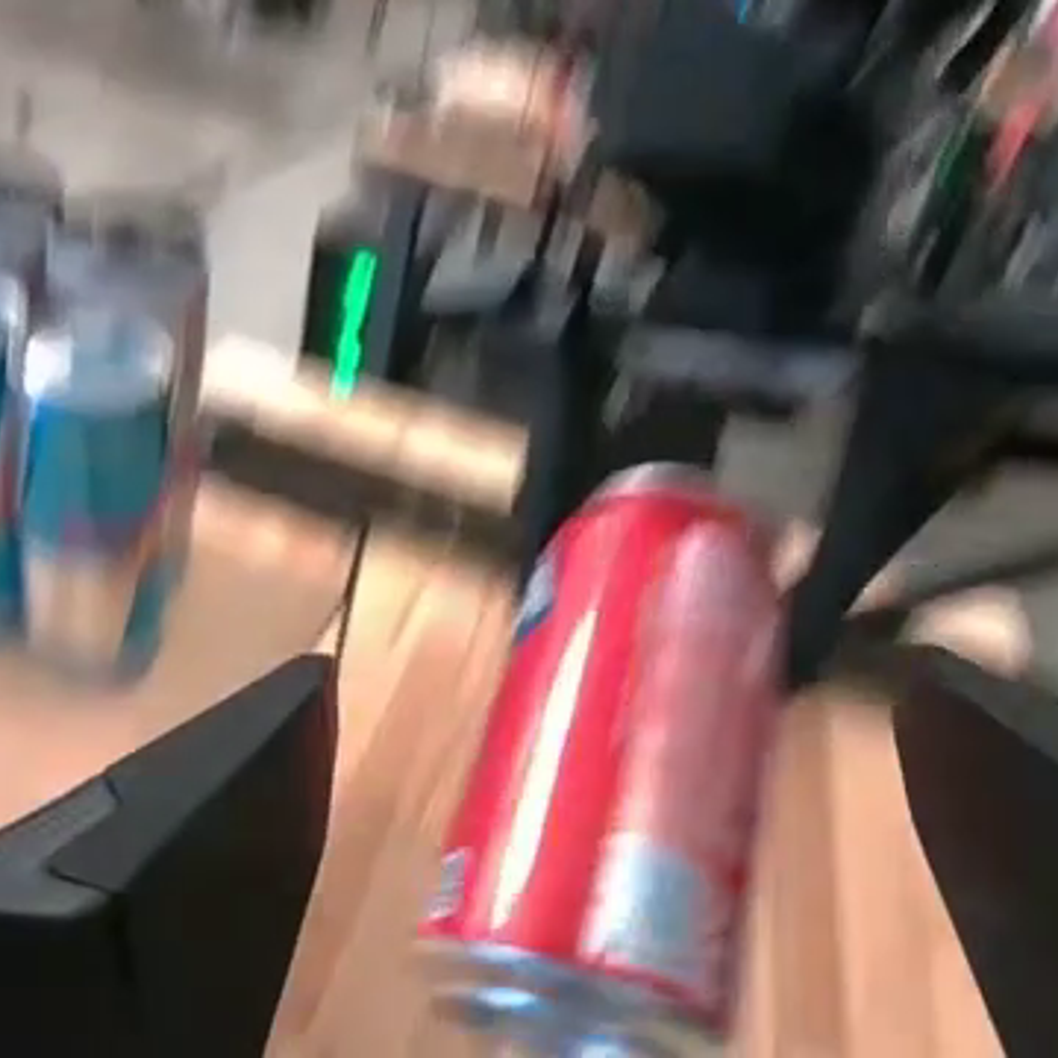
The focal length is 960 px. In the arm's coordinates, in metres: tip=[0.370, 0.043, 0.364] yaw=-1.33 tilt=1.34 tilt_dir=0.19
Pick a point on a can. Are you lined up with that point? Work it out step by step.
Can: pixel (618, 747)
Where the gripper would land if lowered straight down: below the image
Gap right in the image ≈ 0.021 m
Gap up in the image ≈ 0.048 m
Image right, in the arm's axes = (cos(yaw), sin(yaw)) = (cos(-1.33), sin(-1.33)) = (0.238, -0.971)
Image up, in the arm's axes = (-sin(yaw), cos(yaw)) = (0.971, 0.238)
Move = gap right × image right + gap up × image up = 0.021 × (0.238, -0.971) + 0.048 × (0.971, 0.238) = (0.052, -0.009) m
Goal = tip + move = (0.370, 0.043) + (0.052, -0.009) = (0.422, 0.034) m
Distance to move = √(0.052² + (-0.009)²) = 0.053 m
Lined up (within 0.02 m)? 0.053 ≥ 0.02, so no
